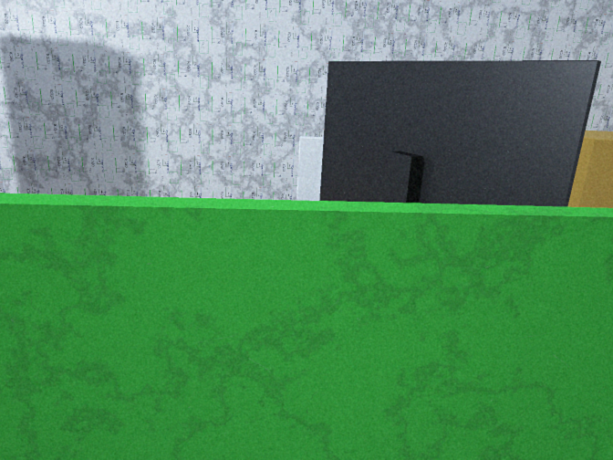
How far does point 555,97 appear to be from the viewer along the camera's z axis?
23.51 inches

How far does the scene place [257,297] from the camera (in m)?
0.251

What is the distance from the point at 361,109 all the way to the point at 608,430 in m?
0.726

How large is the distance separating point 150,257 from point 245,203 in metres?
0.055

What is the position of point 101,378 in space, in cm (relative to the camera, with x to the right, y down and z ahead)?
(-11.1, 8.0, 25.5)

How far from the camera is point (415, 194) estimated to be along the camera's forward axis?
0.819m

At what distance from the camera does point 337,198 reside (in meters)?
1.033

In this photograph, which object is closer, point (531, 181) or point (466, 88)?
point (531, 181)

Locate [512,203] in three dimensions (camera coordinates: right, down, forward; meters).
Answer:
(0.287, -0.038, 0.667)

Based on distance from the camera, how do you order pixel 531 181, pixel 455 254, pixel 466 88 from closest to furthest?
pixel 455 254, pixel 531 181, pixel 466 88

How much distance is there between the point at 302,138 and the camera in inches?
82.48

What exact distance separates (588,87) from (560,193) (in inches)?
5.08

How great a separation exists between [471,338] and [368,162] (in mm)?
683

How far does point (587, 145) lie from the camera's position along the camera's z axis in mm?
2465

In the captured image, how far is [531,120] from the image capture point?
2.063 ft

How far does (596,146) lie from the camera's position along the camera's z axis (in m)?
2.429

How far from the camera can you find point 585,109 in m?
0.569

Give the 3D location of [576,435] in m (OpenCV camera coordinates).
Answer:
(0.172, 0.131, 0.305)

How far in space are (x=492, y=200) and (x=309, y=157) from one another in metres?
1.480

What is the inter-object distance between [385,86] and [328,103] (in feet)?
0.609

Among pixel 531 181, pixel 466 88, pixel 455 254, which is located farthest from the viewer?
pixel 466 88
